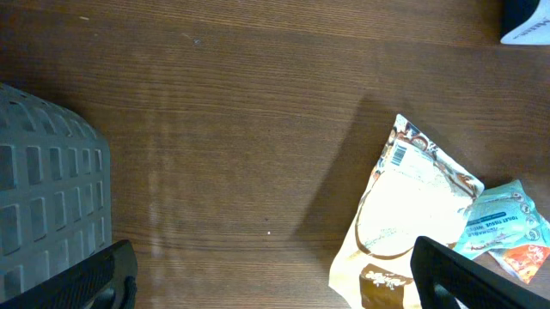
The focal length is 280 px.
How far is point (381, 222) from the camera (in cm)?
31.8
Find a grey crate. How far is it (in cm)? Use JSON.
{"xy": [54, 150], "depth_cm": 21.4}
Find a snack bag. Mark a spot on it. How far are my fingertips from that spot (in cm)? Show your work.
Where the fingertips would meet: at (273, 253), depth ~ 9.5 cm
Snack bag: at (423, 191), depth ~ 31.5 cm
Ahead = object depth - fingertip depth = 31.5 - 9.5 = 22.0 cm
Right of the fingertips ~ 16.8 cm
Down from the fingertips ~ 0.8 cm
Distance = sqrt(ahead**2 + right**2 + down**2) = sqrt(22.0**2 + 16.8**2 + 0.8**2) = 27.7 cm
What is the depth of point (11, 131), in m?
0.171
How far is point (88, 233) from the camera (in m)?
0.261
